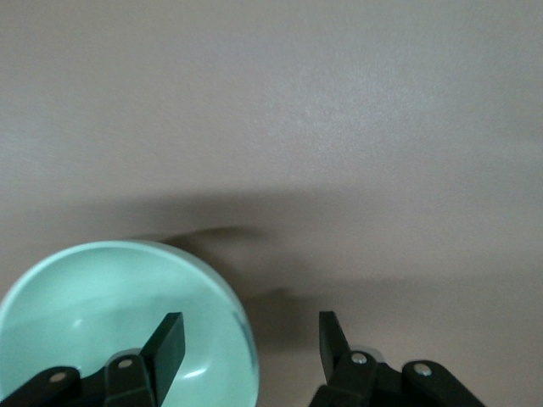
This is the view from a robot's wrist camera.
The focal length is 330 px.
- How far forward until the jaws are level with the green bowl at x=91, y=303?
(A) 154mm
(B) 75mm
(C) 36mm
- (C) 36mm
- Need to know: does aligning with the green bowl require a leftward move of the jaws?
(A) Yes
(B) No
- (A) Yes
